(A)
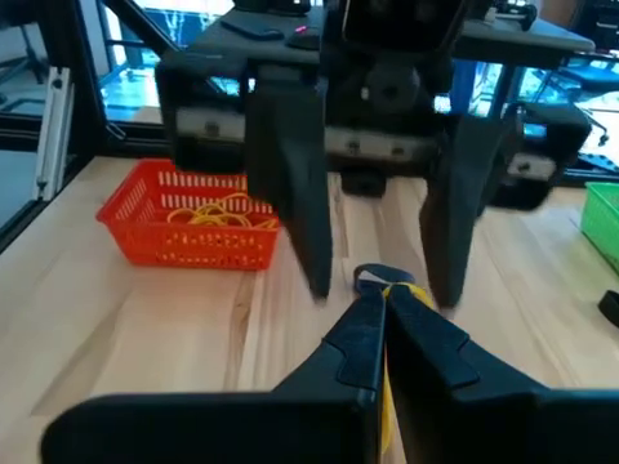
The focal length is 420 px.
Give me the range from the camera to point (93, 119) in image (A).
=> It's about 534 mm away.
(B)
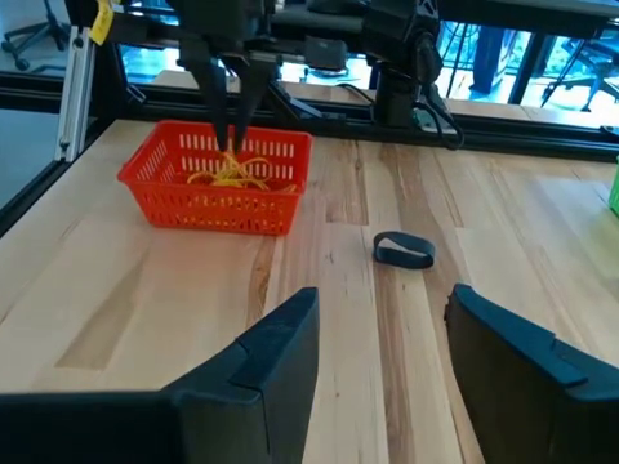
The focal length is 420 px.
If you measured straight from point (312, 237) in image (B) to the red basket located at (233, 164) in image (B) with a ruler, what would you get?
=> Somewhere around 120 mm.
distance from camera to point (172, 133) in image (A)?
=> 183 mm.
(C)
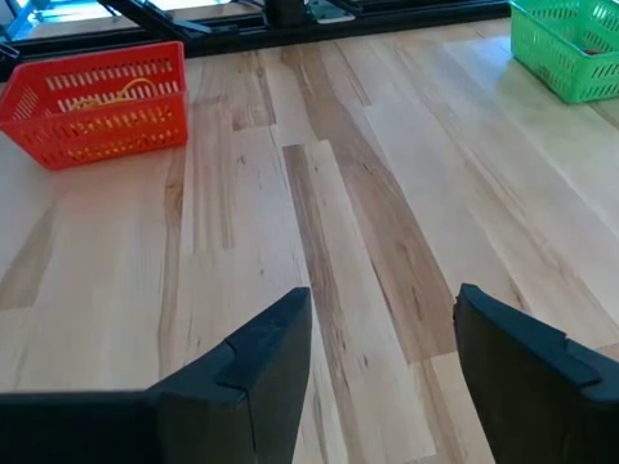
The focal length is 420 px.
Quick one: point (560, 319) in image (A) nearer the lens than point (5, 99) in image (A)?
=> yes
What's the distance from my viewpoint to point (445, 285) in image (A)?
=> 133 mm.
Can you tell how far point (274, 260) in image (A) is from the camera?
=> I'd say 410 mm.
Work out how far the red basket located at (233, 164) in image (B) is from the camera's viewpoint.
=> The depth is 442 mm.
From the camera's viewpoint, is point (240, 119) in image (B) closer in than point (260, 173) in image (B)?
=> yes
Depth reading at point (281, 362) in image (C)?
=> Roughly 73 mm.
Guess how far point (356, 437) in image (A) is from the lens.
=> 35 mm, roughly.
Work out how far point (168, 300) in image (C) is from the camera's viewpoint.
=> The camera is 284 mm from point (168, 300) in image (C).
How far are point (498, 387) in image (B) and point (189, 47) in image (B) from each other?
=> About 324 mm apart.
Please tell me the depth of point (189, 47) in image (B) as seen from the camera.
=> It's 321 mm away.
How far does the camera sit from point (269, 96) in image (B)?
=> The camera is 536 mm from point (269, 96) in image (B).
